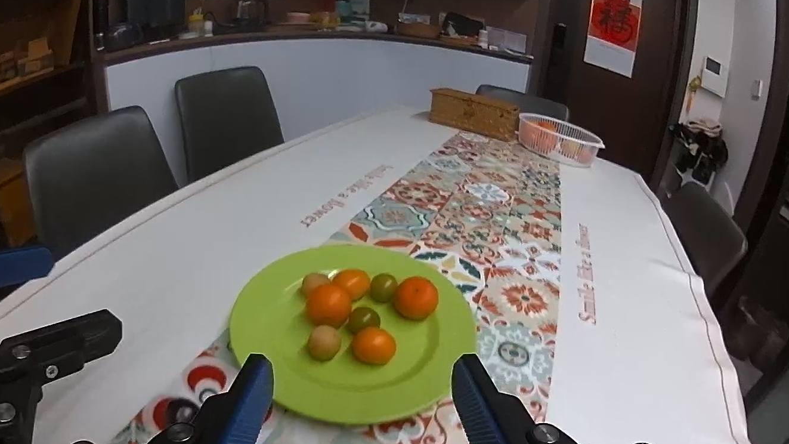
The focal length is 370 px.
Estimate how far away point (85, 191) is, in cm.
67.8
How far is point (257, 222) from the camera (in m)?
0.49
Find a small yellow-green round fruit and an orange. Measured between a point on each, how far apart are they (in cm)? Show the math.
Small yellow-green round fruit: at (325, 339), depth ≈ 29.0 cm
Orange: at (415, 301), depth ≈ 32.9 cm
Gap across the image ≈ 8.1 cm
Depth gap = 32.9 − 29.0 = 3.9 cm
Distance = √(gap across the image² + depth gap²) = √(8.1² + 3.9²) = 9.0 cm
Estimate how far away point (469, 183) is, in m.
0.65
